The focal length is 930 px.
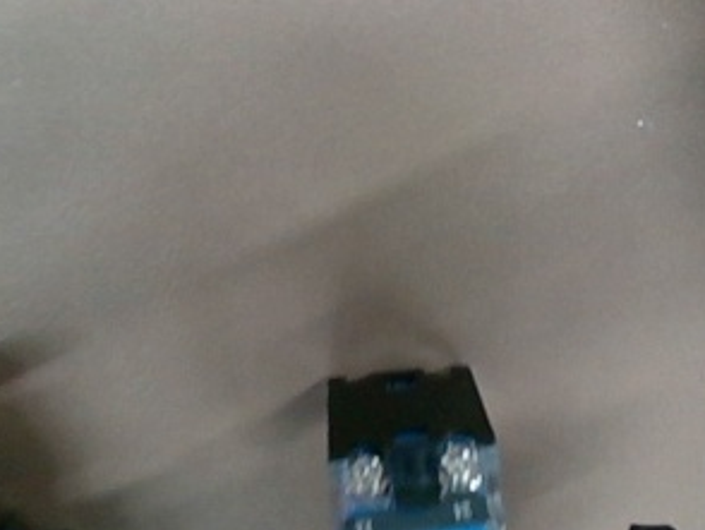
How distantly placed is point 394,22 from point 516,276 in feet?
0.184

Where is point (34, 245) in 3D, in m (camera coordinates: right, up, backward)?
(-0.059, 0.004, -0.177)

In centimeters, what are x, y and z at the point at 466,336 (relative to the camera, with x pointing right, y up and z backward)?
(2.3, -1.4, -18.9)

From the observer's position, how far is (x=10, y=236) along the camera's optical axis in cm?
17.5

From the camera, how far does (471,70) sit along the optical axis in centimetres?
16.5

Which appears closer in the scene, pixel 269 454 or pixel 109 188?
pixel 109 188

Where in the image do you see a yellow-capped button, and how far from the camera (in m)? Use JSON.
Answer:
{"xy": [411, 500], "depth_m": 0.165}

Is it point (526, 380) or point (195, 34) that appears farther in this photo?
point (526, 380)

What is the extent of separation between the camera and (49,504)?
20.1 cm

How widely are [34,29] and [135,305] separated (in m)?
0.054

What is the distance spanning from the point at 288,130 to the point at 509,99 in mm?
41

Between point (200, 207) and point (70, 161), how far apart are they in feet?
0.080

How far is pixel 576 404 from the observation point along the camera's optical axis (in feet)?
0.646

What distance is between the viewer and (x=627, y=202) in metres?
0.177

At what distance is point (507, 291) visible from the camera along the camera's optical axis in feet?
0.606

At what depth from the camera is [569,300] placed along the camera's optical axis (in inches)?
7.33

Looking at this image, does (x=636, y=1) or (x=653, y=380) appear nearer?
(x=636, y=1)

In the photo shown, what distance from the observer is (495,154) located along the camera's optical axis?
0.172 meters
